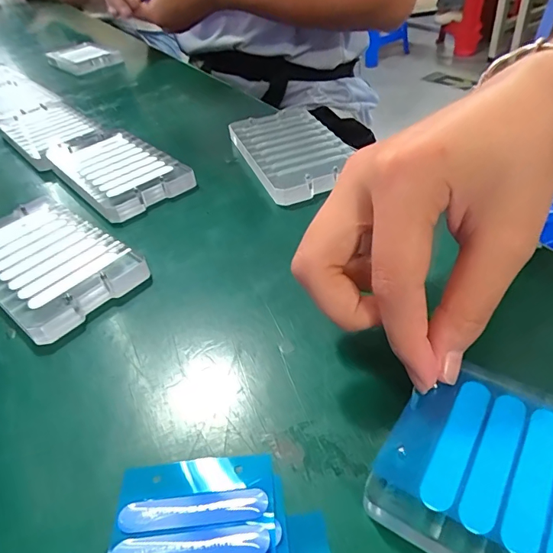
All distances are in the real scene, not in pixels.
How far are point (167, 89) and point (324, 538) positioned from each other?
1.520 feet

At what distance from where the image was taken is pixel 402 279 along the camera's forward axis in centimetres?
14.6

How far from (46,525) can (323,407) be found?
4.26 inches

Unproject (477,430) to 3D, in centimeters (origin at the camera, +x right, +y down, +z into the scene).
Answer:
(7.0, 5.4, 15.3)

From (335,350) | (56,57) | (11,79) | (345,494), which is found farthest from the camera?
(56,57)

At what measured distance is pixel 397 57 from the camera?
2231mm

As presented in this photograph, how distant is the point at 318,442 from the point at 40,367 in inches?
5.39

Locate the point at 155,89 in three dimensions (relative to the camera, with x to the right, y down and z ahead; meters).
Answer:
(-0.134, -0.207, 0.485)

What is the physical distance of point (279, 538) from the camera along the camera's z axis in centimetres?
14.2

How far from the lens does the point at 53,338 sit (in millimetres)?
220

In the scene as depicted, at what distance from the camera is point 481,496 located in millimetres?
137

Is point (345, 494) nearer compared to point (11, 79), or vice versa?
point (345, 494)

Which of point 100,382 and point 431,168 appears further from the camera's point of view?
point 100,382

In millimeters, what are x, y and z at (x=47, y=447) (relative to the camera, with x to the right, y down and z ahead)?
(-92, 69, 177)

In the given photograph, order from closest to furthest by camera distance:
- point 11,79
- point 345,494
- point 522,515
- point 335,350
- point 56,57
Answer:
point 522,515 < point 345,494 < point 335,350 < point 11,79 < point 56,57

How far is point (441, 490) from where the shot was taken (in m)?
0.139

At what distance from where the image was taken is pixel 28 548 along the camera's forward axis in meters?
0.149

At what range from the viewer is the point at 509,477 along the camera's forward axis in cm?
14.0

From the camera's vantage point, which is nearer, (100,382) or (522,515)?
(522,515)

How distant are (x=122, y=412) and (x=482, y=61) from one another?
240.7cm

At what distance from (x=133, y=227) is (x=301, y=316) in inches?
5.42

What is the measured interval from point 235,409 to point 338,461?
0.153 feet

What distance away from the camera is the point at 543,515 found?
0.131m
